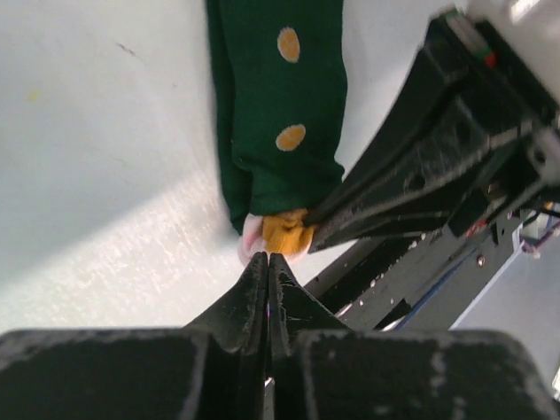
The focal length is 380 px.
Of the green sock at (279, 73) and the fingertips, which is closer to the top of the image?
the green sock at (279, 73)
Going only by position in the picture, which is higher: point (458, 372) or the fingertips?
the fingertips
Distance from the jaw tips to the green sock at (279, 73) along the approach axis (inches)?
4.1
